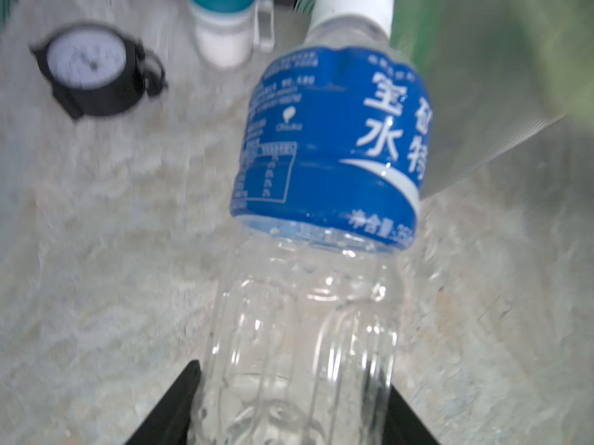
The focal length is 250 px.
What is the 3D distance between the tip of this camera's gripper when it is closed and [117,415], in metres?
0.230

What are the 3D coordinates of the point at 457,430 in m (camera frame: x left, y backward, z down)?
(-0.168, -0.273, 0.205)

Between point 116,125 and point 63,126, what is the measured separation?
0.198 ft

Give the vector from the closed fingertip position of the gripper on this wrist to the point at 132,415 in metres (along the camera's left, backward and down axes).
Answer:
(0.145, -0.124, 0.115)

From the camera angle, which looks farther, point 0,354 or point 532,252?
point 532,252

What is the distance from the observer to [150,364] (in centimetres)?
23.2

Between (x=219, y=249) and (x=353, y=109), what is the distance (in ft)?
0.805

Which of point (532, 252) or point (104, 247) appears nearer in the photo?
point (104, 247)

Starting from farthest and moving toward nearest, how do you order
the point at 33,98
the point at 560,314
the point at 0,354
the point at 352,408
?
1. the point at 560,314
2. the point at 33,98
3. the point at 0,354
4. the point at 352,408

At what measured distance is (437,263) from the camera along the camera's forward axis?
0.331 m

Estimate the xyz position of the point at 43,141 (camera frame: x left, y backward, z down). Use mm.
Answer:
(306, -279, -92)

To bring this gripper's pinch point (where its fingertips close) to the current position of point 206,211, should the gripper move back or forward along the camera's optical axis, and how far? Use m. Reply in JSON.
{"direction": "forward", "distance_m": 0.200}

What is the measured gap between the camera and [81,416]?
0.683 ft

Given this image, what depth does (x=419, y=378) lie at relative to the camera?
0.922ft

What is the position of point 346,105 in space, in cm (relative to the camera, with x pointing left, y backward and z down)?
(-1.3, -6.7, -2.8)

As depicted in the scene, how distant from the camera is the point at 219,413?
0.062m

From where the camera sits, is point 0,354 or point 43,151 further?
point 43,151

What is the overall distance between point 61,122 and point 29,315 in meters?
0.215

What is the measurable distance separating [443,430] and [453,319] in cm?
10.9

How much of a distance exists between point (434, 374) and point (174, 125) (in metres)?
0.420

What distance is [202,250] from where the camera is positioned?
10.92 inches

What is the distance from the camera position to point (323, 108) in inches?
2.65

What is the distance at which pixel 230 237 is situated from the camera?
0.948 ft

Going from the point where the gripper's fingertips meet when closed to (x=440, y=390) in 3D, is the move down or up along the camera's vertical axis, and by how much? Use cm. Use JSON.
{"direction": "down", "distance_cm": 11.8}

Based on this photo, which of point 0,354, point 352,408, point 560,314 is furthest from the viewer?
point 560,314

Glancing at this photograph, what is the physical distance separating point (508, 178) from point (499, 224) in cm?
7.9

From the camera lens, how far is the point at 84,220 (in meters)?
0.261
